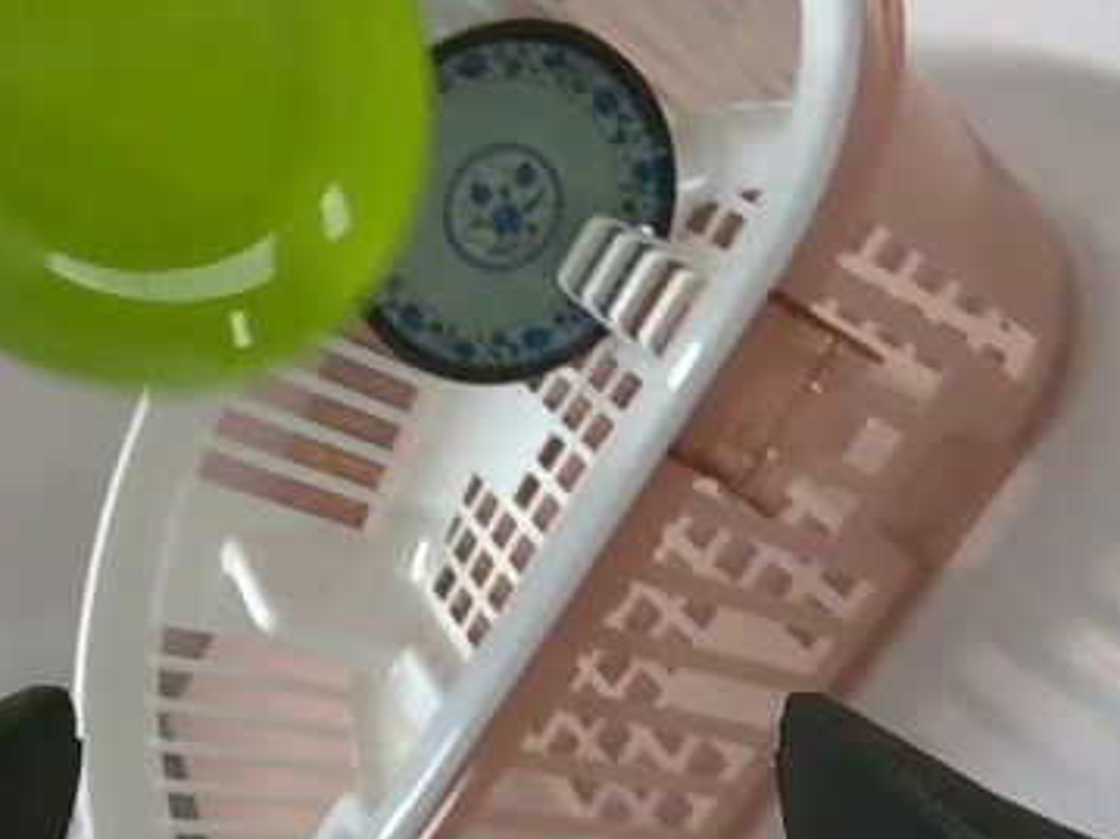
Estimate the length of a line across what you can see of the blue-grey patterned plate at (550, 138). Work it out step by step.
Actual span ≈ 14.8 cm
Edge pixels: (490, 381), (579, 31)
Span in pixels = √((579 − 490)² + (381 − 31)²) = 361 px
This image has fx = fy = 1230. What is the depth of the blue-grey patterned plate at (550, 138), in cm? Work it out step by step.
Distance from the camera = focal length × actual span / span in pixels = 1230 × 14.8 / 361 = 50.4 cm
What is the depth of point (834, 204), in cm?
27.5
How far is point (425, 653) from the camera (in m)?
0.583
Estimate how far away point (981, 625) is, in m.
0.388
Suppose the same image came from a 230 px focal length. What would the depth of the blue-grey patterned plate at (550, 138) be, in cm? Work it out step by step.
Distance from the camera = focal length × actual span / span in pixels = 230 × 14.8 / 361 = 9.4 cm
